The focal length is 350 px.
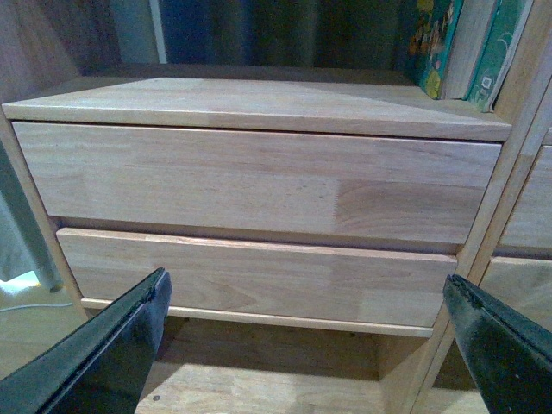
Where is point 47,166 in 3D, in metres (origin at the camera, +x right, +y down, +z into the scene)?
(-0.284, -0.055, 0.424)

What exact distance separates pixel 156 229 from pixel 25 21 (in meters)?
0.299

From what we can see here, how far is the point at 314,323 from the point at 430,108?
0.336 metres

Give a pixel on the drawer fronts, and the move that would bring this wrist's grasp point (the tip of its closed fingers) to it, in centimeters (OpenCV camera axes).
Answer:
[250, 185], offset (-3.8, -5.3, 30.4)

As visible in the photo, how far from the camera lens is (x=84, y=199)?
0.445m

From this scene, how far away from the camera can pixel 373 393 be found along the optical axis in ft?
2.475

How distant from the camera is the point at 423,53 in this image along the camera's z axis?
1.579ft

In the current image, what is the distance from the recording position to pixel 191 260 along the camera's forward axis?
0.481 metres

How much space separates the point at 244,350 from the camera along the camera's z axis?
847mm

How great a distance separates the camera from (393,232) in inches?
16.65

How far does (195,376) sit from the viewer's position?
78.7 cm

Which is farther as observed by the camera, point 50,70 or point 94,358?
point 50,70

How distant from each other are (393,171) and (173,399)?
67.6 centimetres

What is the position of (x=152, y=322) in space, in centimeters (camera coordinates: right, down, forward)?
(-3.2, 2.8, 8.8)

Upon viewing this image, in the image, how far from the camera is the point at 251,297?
50.7cm

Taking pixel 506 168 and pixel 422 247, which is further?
pixel 422 247

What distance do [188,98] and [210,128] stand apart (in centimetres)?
6.6

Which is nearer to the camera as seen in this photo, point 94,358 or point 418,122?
point 94,358
